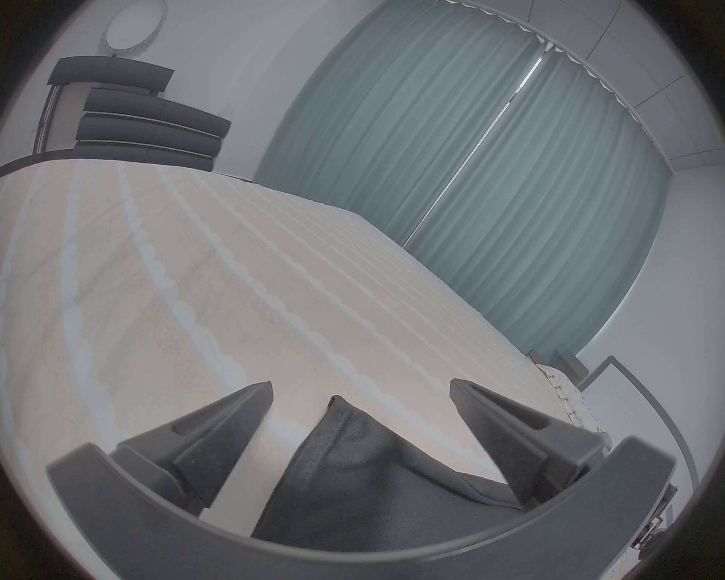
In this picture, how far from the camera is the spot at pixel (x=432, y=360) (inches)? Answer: The spot at pixel (x=432, y=360) sits about 10.4 in away.
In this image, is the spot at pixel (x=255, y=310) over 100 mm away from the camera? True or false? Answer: true
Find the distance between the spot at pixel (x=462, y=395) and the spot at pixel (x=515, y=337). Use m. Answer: 1.627 m or so.
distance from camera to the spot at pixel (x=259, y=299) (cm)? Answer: Approximately 16.8 cm.
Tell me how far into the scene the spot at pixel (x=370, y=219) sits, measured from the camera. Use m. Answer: Depth: 1.398 m.
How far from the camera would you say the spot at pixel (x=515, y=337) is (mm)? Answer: Around 1222 mm.
